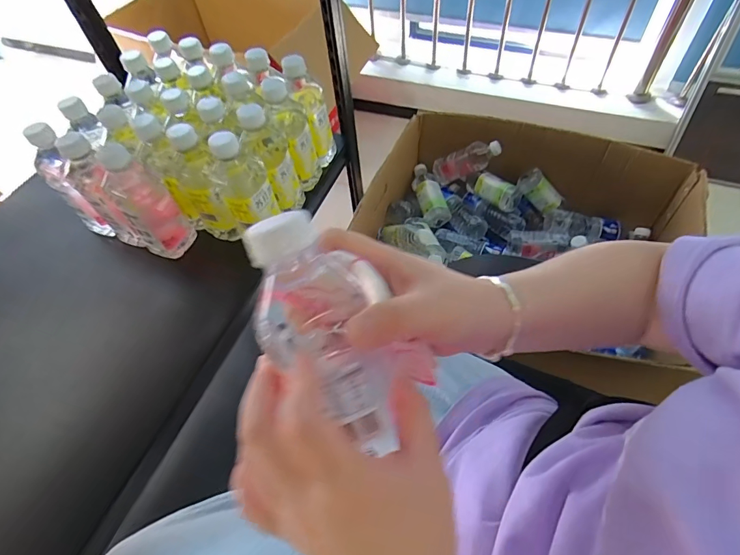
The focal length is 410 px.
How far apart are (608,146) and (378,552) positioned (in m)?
0.925

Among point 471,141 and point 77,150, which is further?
point 471,141

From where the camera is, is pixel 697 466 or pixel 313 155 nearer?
pixel 697 466

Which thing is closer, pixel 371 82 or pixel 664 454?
pixel 664 454

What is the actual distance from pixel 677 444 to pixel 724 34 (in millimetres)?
1500

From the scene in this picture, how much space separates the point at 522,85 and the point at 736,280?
4.631ft

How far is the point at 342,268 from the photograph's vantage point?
0.217 metres

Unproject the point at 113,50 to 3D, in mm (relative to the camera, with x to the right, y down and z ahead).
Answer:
(-472, -420, 800)

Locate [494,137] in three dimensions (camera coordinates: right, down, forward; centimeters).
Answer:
(28.4, -31.8, 91.8)

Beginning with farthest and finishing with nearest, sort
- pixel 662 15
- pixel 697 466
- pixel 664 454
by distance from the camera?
pixel 662 15
pixel 664 454
pixel 697 466

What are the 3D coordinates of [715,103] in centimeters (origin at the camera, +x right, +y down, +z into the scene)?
(105.5, -52.9, 119.1)

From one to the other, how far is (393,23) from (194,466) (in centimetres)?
161.4

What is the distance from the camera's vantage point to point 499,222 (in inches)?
39.34

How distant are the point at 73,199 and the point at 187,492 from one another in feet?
1.533

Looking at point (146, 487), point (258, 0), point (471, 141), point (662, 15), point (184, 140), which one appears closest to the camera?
point (184, 140)

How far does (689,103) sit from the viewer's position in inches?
49.76

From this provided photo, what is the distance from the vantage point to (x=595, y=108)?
4.545 feet

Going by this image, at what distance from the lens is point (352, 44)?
149.0 cm

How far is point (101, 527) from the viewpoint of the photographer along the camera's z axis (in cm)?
59.4

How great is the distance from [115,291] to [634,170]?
999mm

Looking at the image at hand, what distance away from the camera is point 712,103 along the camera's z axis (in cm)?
119.3

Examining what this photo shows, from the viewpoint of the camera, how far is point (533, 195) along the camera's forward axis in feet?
3.124

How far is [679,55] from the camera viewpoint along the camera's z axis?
1346 mm
